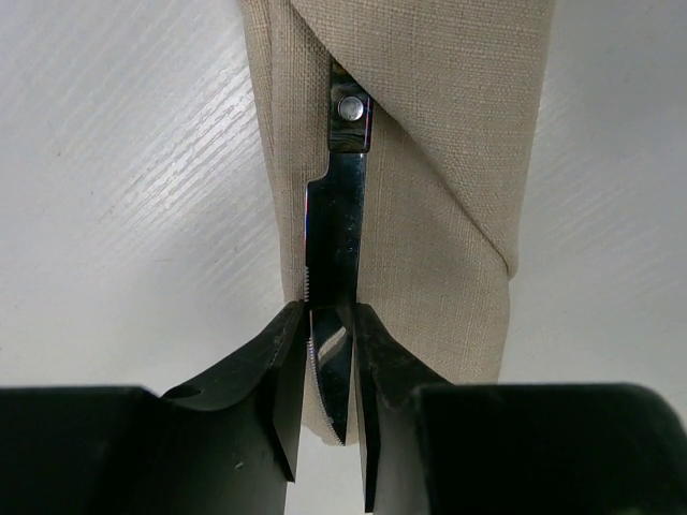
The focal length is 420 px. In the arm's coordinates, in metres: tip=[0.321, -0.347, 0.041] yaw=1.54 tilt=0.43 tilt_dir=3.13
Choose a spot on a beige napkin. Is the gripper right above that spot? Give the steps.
Beige napkin: pixel (449, 69)
Going straight down, the gripper lands at: (330, 309)
Offset right in the image ≈ 0.035 m
Offset up in the image ≈ 0.078 m
Image right, in the arm's axes = (cos(yaw), sin(yaw)) = (cos(1.54), sin(1.54)) = (0.031, 1.000)
Image up, in the arm's axes = (-sin(yaw), cos(yaw)) = (-1.000, 0.031)
Move = offset right × image right + offset up × image up = 0.035 × (0.031, 1.000) + 0.078 × (-1.000, 0.031) = (-0.077, 0.037) m
Goal = tip + move = (0.321, -0.347) + (-0.077, 0.037) = (0.244, -0.310) m
Distance to move = √((-0.077)² + 0.037²) = 0.085 m
Lined up (within 0.02 m)? 0.085 ≥ 0.02, so no
